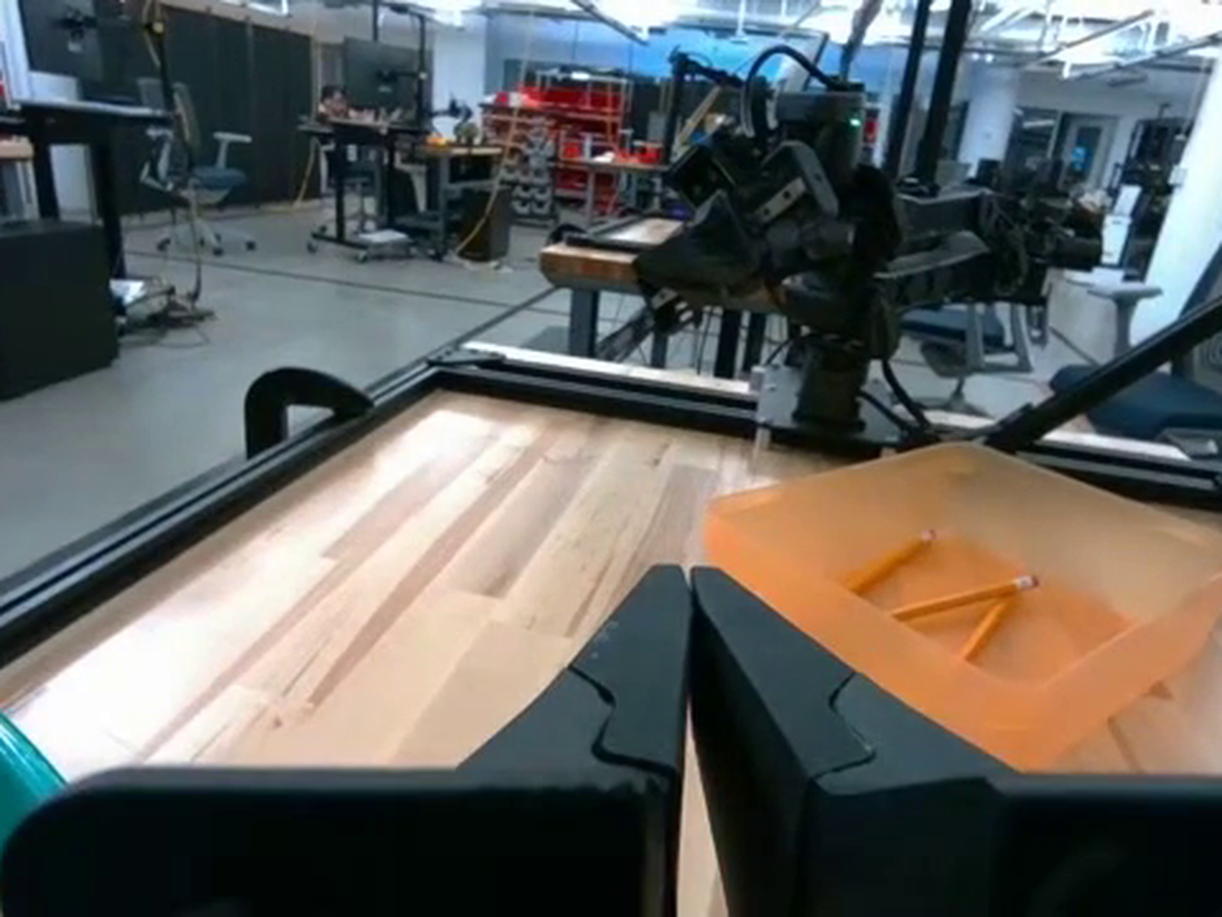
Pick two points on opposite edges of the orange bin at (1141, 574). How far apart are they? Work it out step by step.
Actual size: about 24.3 cm
Edge pixels: (734, 496), (1171, 671)
Size in the image = sqrt((1171 - 734)^2 + (671 - 496)^2) = 471 px
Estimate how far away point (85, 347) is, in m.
3.411
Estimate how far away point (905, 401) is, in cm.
72.5
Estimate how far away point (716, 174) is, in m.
0.583
